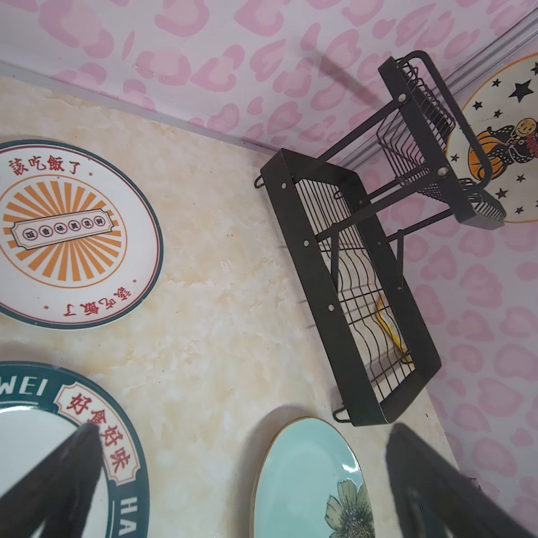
From the viewpoint of the camera, is the pale blue flowered plate near (x=310, y=497) to the right or left of the lettered plate near (x=50, y=234)?
Options: right | left
right
Would the gripper's fingertips be past the lettered plate near (x=50, y=234) after a 0.1 m push forward?
Options: Yes | No
No
After the gripper moves 0.059 m in its pointing direction, are the fingertips beyond the point level with the pale blue flowered plate near (x=310, y=497)?
Options: Yes | No
No
The pale blue flowered plate near (x=310, y=497) won't move. To reach it, does the lettered plate near (x=50, y=234) go up or down in the image?
Options: down | up
down
